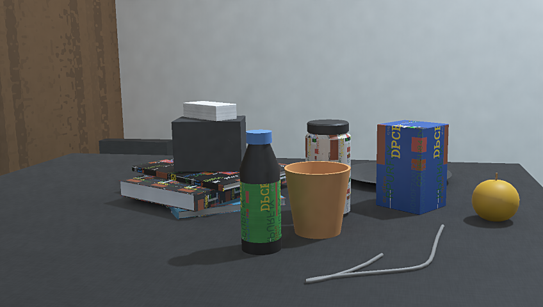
what depth is point x=332, y=196 at
[cm] Tell me briefly.
Answer: Depth: 70.8 centimetres.
distance from camera to point x=368, y=172? [cm] Tell me briefly.
Answer: I'd say 107.6 centimetres.
Estimate the camera's range to point x=472, y=280. [cm] Tell me briefly.
Answer: Maybe 58.5 centimetres.
Which is at less depth: point x=341, y=154 or the bottle at pixel x=260, y=196? Tell me briefly.
Answer: I'd say the bottle at pixel x=260, y=196.
Tell me the distance from the viewpoint to the box at pixel x=412, y=165. [cm] Tell me briefly.
Answer: Roughly 81.4 centimetres from the viewpoint.
depth check: the block at pixel x=210, y=110 beyond point x=319, y=266? Reply YES or NO.
Answer: YES
the depth at point x=264, y=288? [cm] Tell me briefly.
Answer: 57.6 centimetres from the camera.
Depth of point x=280, y=161 from the viewer? [cm] Tell me briefly.
Answer: It's about 123.0 centimetres away.
